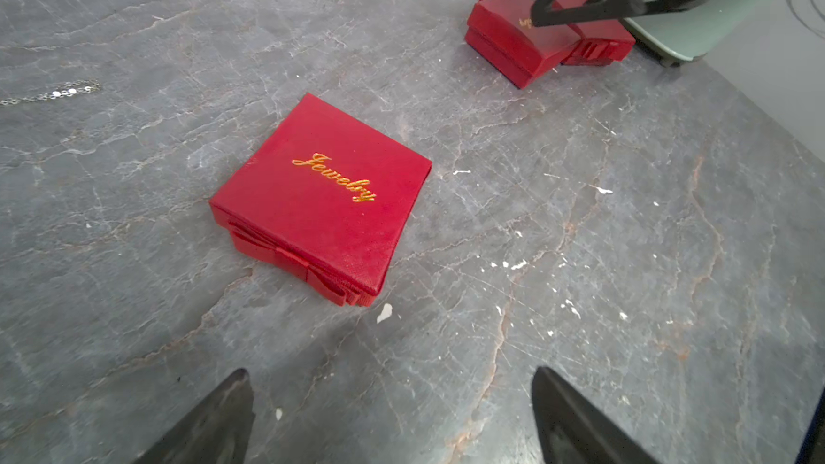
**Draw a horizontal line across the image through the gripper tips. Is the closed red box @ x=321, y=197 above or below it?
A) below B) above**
B

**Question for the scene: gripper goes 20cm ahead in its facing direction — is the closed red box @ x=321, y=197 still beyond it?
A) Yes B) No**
B

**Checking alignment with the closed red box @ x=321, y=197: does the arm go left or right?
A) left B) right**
A

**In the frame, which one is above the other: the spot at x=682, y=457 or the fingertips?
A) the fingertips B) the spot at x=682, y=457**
A

